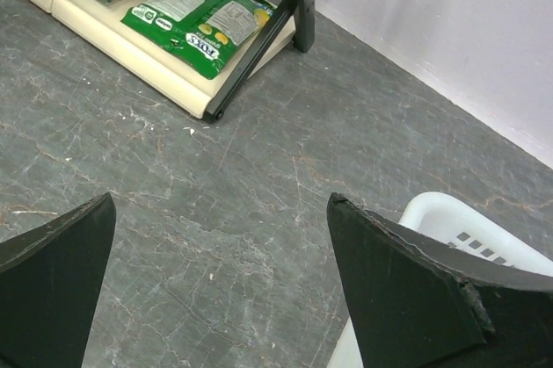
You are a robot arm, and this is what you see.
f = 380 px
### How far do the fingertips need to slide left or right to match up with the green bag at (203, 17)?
0.023 m left

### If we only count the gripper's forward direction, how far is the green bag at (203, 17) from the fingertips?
0.340 m

